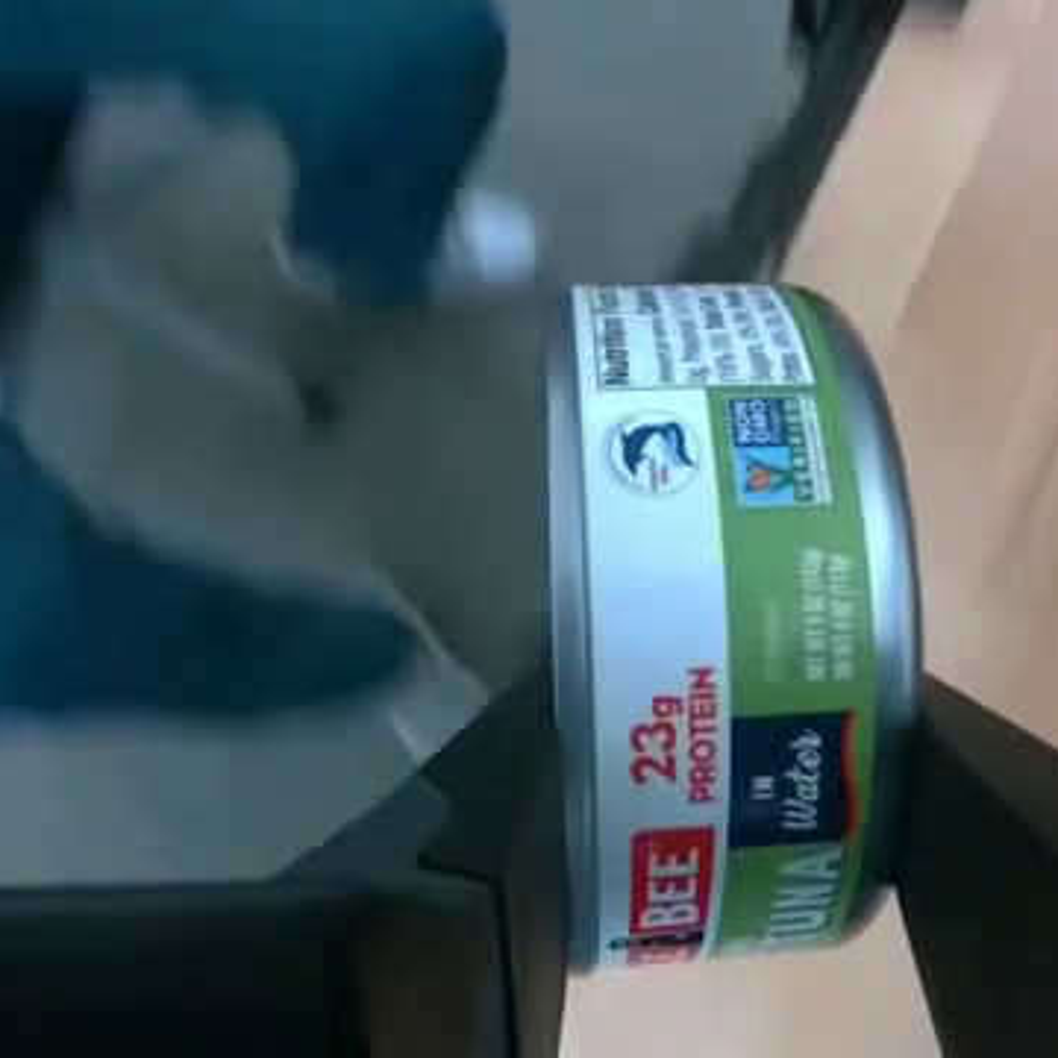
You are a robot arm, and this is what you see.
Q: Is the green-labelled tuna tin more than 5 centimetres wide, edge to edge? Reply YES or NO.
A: NO
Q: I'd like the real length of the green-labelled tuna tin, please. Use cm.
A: 7.0
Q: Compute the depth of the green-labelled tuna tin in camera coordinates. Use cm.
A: 8.6
